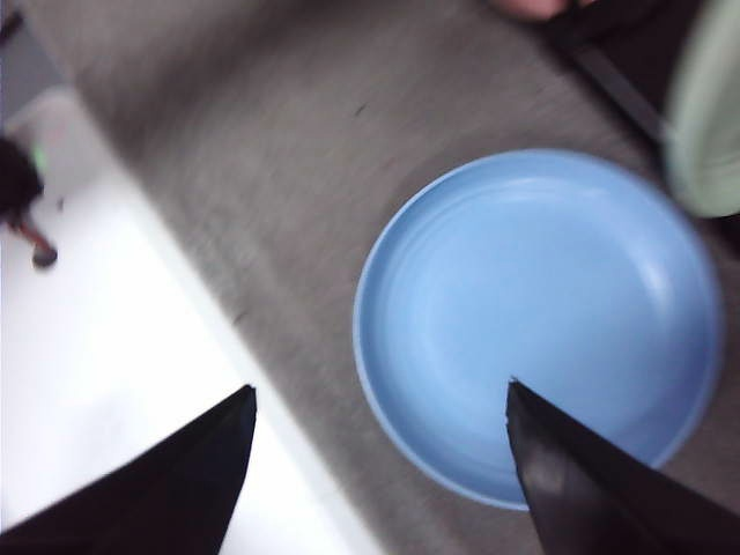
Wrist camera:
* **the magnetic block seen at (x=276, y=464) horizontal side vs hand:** Magnetic block not visible.
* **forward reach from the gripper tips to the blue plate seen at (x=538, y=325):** 17.8 centimeters.
